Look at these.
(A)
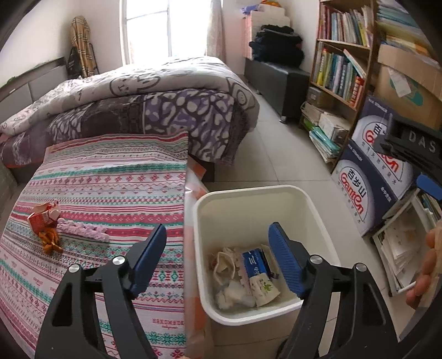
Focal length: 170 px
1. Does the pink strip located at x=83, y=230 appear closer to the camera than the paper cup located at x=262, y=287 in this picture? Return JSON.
{"result": true}
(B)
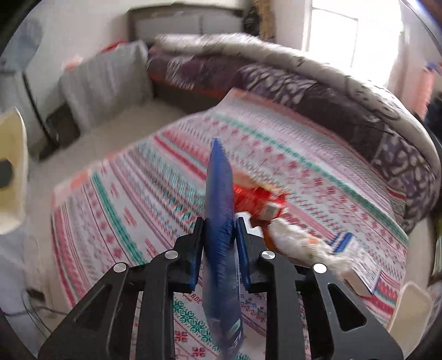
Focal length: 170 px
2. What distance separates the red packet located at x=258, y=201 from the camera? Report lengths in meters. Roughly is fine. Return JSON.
{"result_m": 0.21}
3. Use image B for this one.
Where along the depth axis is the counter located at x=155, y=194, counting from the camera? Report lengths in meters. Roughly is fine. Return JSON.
{"result_m": 0.26}
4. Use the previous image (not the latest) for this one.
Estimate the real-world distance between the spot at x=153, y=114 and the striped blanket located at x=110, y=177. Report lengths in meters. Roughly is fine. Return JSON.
{"result_m": 0.23}
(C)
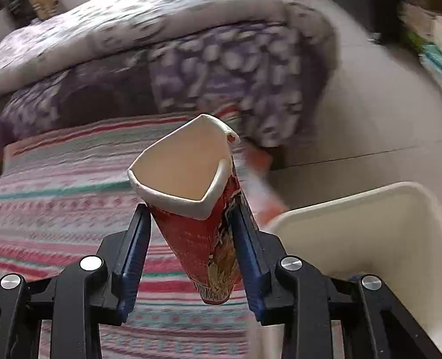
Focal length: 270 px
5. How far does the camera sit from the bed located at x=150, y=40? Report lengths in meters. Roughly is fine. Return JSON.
{"result_m": 0.50}
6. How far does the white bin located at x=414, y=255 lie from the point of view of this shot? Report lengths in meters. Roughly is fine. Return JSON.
{"result_m": 0.30}
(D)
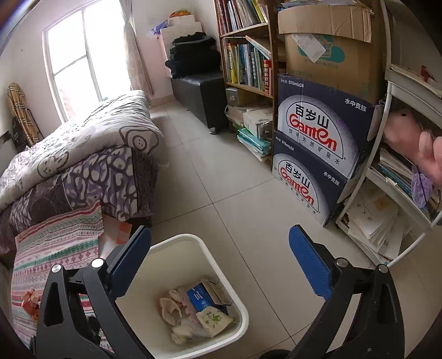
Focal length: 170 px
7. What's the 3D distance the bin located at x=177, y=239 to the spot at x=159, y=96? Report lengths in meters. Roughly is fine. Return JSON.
{"result_m": 2.34}
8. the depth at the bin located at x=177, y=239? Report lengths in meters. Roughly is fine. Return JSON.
{"result_m": 0.31}
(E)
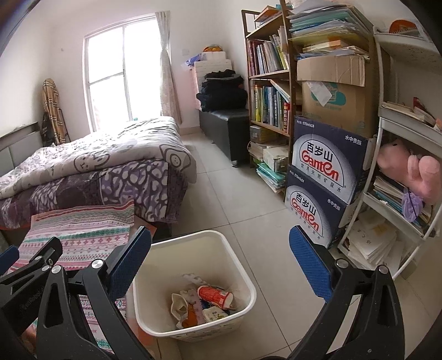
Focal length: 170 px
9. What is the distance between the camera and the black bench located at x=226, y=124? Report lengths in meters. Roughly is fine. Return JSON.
{"result_m": 1.16}
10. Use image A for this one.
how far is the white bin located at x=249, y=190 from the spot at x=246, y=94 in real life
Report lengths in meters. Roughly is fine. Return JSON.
{"result_m": 0.40}
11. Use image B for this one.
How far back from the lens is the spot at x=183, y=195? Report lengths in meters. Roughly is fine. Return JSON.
{"result_m": 0.26}
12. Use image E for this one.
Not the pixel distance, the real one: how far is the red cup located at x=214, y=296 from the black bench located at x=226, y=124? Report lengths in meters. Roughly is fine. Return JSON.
{"result_m": 1.05}
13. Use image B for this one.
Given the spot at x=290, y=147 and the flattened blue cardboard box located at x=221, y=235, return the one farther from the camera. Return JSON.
{"result": "spot at x=290, y=147"}
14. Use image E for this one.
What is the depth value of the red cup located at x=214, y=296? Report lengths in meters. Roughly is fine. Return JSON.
{"result_m": 0.39}
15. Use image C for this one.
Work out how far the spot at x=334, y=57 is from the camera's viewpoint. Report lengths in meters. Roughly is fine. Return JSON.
{"result_m": 0.53}
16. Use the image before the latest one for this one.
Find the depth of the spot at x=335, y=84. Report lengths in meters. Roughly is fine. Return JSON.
{"result_m": 0.33}
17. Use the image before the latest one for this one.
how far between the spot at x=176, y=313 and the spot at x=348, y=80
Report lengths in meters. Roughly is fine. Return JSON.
{"result_m": 0.76}
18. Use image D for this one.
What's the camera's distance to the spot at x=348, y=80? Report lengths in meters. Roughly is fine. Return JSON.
{"result_m": 0.28}
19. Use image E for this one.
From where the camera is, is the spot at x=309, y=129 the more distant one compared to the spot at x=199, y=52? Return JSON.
{"result": false}
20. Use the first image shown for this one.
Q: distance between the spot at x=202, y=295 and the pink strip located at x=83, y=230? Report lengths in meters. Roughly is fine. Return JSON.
{"result_m": 0.23}
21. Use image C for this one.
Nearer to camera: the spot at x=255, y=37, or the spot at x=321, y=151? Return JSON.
{"result": "spot at x=255, y=37"}
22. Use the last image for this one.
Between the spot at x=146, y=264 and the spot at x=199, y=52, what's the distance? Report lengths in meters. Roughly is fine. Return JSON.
{"result_m": 2.63}
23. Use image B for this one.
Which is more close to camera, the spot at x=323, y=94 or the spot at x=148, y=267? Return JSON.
{"result": "spot at x=148, y=267"}
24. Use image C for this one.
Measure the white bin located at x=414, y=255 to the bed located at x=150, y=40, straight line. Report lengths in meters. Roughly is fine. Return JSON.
{"result_m": 0.61}
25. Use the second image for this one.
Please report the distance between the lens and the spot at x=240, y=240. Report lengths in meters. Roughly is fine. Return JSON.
{"result_m": 0.09}
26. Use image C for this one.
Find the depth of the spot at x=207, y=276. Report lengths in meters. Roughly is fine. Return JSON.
{"result_m": 0.14}
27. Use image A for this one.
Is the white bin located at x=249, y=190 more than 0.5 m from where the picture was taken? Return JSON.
{"result": false}
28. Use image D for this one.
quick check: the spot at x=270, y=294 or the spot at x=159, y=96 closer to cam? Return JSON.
{"result": "spot at x=270, y=294"}
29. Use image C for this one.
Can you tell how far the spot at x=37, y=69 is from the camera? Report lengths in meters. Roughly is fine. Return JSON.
{"result_m": 0.58}
